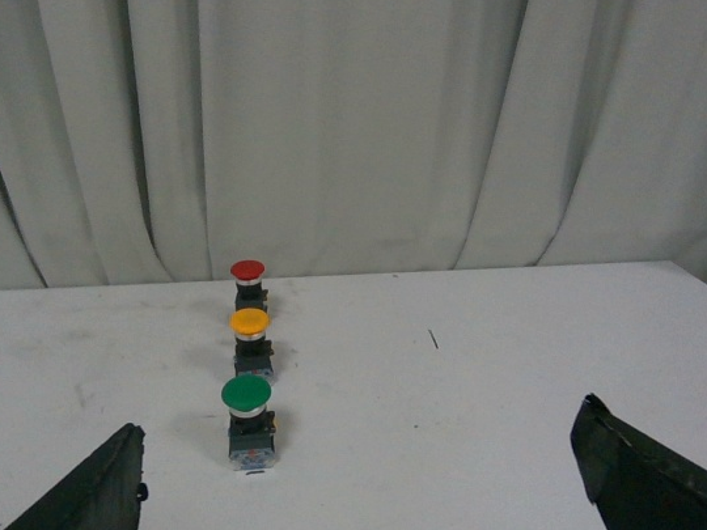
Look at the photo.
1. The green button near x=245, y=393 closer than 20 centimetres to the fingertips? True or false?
false
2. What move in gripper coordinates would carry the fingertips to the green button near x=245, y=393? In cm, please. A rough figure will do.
Shift 5 centimetres to the left, 18 centimetres down and 23 centimetres forward.
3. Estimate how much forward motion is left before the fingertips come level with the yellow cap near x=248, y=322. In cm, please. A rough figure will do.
34 centimetres ahead.
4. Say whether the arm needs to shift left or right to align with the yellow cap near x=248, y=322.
Confirmed: left.
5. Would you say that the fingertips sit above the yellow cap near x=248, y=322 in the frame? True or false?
False.
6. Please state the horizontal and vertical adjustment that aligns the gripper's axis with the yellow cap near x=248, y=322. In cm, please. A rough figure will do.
To line the gripper up with the yellow cap near x=248, y=322 in its own frame, it should move 5 centimetres to the left and 18 centimetres down.
